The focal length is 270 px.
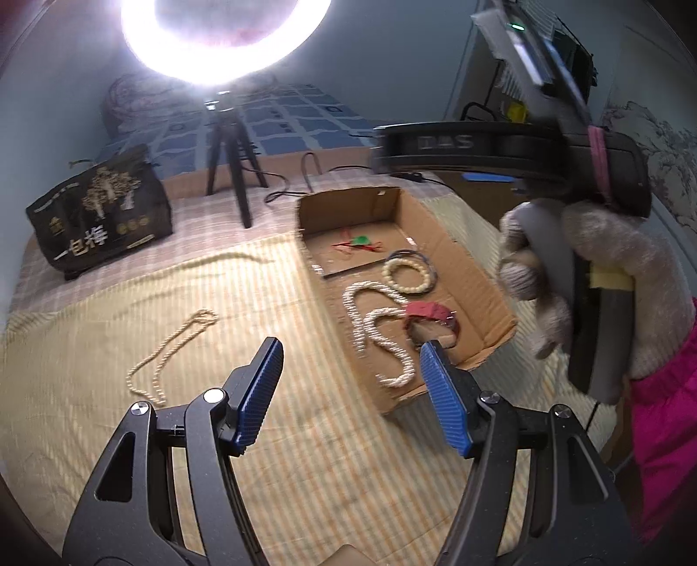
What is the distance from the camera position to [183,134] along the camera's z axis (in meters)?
0.626

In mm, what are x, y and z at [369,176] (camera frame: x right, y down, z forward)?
(41, -194, 507)

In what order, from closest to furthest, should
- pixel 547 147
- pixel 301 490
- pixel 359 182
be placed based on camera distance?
1. pixel 547 147
2. pixel 301 490
3. pixel 359 182

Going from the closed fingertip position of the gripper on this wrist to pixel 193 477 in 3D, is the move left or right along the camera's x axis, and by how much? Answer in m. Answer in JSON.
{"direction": "left", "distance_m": 0.037}

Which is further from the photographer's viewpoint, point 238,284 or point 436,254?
point 436,254

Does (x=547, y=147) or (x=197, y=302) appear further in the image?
(x=197, y=302)

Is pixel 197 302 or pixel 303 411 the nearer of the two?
pixel 303 411

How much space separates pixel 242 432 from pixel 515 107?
2.356 meters

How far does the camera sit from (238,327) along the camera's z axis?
10.47 inches

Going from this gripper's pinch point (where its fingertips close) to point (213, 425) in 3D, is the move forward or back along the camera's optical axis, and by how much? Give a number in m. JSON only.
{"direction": "back", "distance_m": 0.068}

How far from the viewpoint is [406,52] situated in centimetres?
130.3

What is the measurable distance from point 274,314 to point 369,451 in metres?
0.173

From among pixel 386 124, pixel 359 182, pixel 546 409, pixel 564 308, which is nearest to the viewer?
pixel 564 308

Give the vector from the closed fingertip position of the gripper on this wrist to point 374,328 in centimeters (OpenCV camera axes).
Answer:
(2.7, 2.1, 14.5)

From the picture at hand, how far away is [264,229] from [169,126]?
2.502 ft

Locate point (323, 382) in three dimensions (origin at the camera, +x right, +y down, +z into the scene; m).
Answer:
(-0.025, 0.103, 0.242)

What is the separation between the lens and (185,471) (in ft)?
0.520

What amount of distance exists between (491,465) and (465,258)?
0.928ft

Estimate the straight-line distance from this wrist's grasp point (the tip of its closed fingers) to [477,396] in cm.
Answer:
7.0

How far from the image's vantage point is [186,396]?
20.6cm

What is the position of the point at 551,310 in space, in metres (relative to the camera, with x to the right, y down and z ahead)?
(0.106, 0.019, 0.111)

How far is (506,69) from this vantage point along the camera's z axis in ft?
3.826

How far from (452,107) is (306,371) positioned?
2278mm

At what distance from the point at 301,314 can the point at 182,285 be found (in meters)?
0.155

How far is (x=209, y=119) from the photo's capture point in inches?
28.40

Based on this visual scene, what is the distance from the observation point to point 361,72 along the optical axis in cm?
135.6

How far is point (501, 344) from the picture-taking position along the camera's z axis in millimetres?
225
